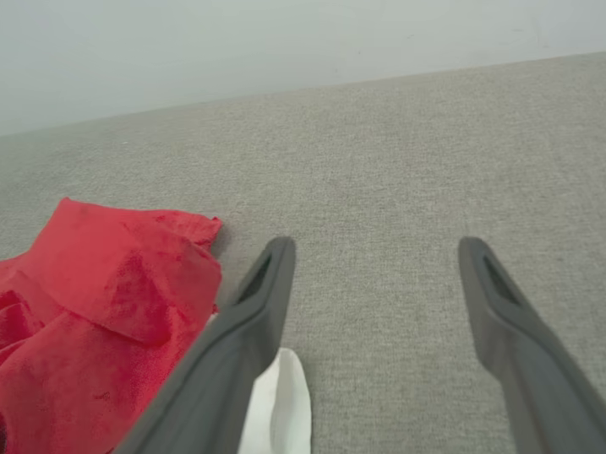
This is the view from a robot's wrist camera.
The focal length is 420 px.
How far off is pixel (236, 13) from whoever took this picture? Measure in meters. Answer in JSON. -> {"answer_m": 0.550}
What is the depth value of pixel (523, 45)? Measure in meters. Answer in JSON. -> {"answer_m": 0.491}
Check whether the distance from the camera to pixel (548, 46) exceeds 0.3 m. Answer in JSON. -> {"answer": true}
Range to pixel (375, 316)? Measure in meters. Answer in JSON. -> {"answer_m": 0.205}
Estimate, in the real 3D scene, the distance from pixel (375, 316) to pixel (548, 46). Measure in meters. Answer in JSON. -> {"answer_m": 0.485}
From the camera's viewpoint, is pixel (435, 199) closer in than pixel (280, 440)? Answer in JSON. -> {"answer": false}
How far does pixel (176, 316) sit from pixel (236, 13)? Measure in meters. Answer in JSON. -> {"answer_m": 0.476}
